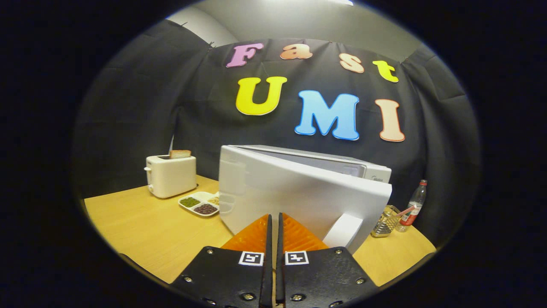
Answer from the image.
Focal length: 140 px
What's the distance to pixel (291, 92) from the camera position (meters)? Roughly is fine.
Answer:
It's about 0.71 m away.
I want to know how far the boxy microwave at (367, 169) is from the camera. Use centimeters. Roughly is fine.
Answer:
That's 24 cm.
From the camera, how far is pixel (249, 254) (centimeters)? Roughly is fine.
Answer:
Maybe 7 cm.
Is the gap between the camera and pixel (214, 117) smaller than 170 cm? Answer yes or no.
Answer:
yes
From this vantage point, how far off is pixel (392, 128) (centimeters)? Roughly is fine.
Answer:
About 55 cm from the camera.
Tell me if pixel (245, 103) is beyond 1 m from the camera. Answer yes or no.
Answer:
no
